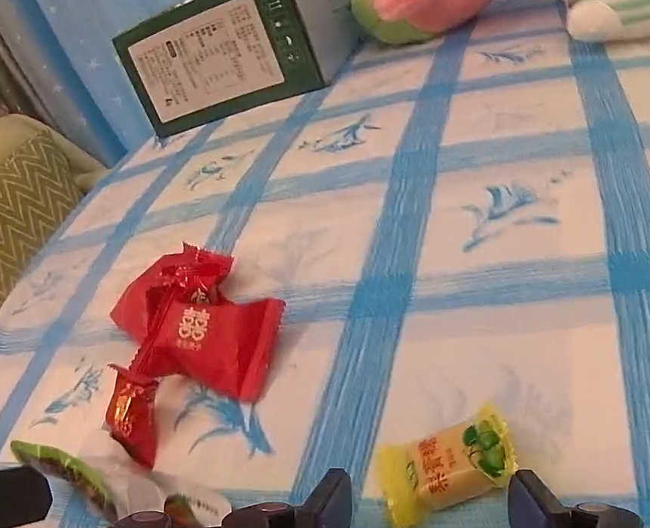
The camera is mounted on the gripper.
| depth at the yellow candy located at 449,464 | 15.6 cm. |
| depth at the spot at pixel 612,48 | 37.1 cm. |
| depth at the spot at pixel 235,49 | 50.0 cm. |
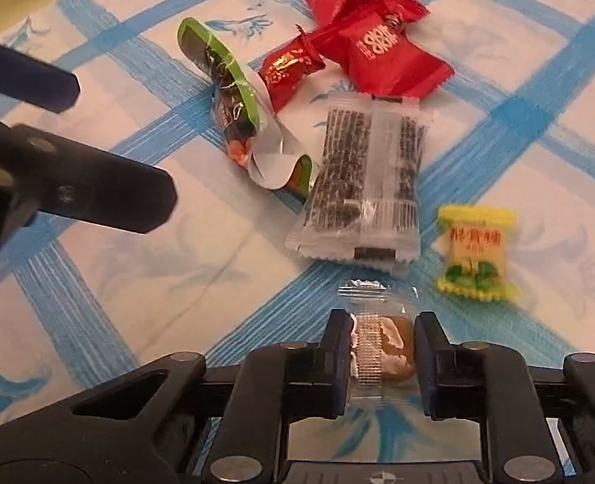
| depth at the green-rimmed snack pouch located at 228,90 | 20.6 cm. |
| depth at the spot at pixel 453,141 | 21.9 cm. |
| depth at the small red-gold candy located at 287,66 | 23.0 cm. |
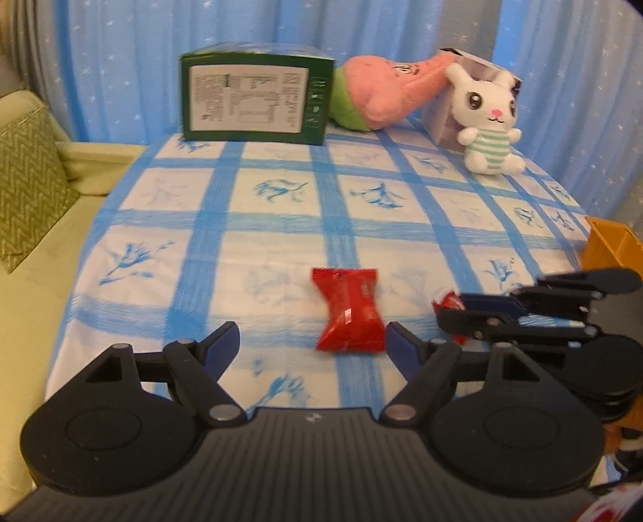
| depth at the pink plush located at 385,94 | 39.3 cm. |
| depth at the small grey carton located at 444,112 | 44.7 cm. |
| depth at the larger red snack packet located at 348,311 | 18.1 cm. |
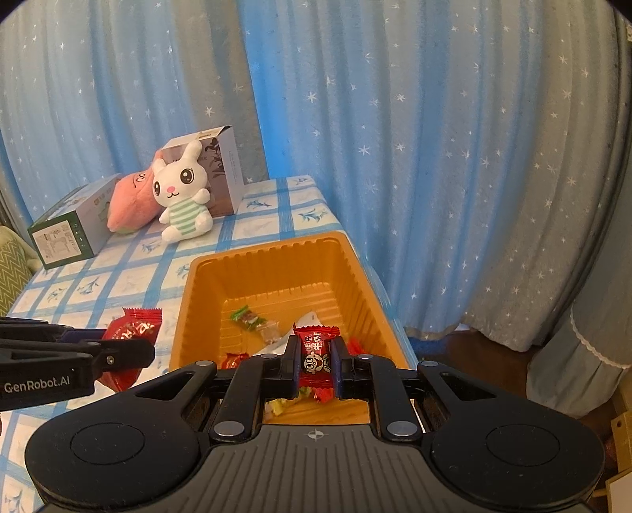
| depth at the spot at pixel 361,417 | 25.7 cm. |
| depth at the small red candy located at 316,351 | 13.1 cm. |
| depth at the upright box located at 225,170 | 56.2 cm. |
